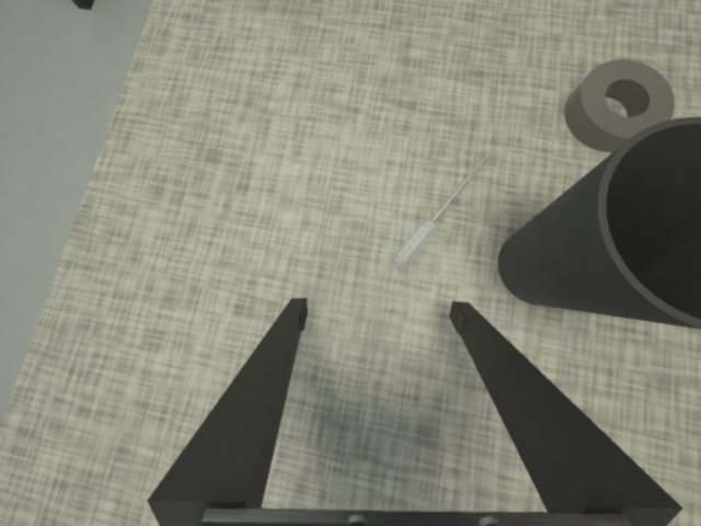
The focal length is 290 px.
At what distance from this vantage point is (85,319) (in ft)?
0.75

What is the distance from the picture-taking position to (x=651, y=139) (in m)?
0.12

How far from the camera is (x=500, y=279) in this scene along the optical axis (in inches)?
8.61

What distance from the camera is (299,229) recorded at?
0.23 meters

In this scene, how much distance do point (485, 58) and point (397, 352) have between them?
0.26m

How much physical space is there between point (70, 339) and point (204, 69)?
251 mm

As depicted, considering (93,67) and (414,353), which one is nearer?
(414,353)

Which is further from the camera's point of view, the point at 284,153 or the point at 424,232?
the point at 284,153

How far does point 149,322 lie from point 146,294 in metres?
0.02

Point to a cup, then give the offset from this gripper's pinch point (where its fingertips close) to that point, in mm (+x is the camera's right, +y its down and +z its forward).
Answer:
[640, 228], offset (149, -48, -18)

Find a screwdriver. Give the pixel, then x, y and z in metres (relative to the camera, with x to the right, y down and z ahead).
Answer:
[429,225], at (0.059, -0.028, 0.216)

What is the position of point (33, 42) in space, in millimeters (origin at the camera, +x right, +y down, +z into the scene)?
(-1345, -936, 1231)

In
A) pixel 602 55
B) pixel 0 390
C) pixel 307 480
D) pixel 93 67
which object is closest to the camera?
pixel 307 480

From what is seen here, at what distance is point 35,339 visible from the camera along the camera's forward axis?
227mm

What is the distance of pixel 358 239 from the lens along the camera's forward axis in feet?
0.75

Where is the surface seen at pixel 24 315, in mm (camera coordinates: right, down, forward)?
(-1157, 185, 1031)

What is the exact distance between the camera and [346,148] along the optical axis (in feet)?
0.80

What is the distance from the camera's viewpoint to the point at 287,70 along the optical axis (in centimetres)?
25.8

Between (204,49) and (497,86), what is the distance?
26.3 centimetres
